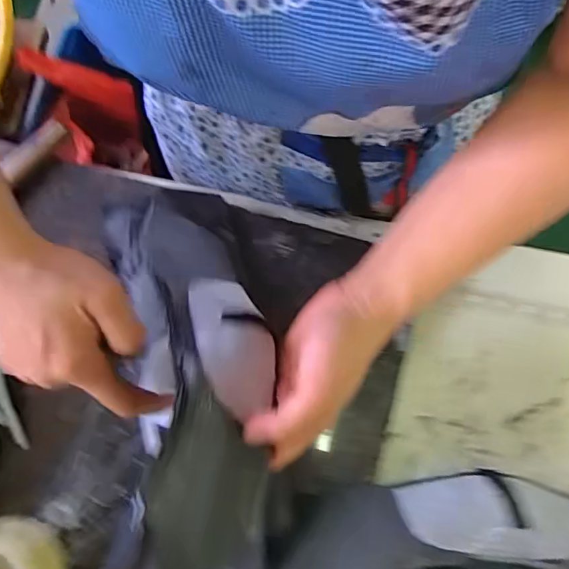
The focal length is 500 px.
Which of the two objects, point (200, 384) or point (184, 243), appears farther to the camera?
point (184, 243)

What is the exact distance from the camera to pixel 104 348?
322 mm

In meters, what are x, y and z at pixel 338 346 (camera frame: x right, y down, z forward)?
(0.034, 0.037, 0.292)

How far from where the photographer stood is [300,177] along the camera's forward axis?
41.6 centimetres

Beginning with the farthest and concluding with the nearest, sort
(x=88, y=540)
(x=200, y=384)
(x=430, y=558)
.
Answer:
(x=88, y=540) → (x=430, y=558) → (x=200, y=384)

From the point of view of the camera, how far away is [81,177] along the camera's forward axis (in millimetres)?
495

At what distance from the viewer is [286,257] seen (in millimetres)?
475

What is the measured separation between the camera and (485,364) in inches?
17.86

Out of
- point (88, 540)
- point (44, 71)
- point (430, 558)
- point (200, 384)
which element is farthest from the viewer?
point (44, 71)

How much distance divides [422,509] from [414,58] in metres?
0.328

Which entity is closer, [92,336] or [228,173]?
[92,336]

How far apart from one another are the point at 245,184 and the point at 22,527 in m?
0.333

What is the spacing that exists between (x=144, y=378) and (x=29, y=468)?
149mm

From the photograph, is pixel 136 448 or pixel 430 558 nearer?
pixel 430 558

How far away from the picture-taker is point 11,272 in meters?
0.306

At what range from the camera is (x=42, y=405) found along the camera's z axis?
1.471 feet

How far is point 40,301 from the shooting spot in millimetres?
307

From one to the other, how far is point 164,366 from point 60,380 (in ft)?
0.308

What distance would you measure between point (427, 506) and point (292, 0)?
0.358 meters

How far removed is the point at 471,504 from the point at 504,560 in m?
0.043

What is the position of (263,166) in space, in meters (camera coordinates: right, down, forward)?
(-0.015, -0.097, 0.417)

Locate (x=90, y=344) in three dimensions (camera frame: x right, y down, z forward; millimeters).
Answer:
(-118, 38, 316)

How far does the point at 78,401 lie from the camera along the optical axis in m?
0.445
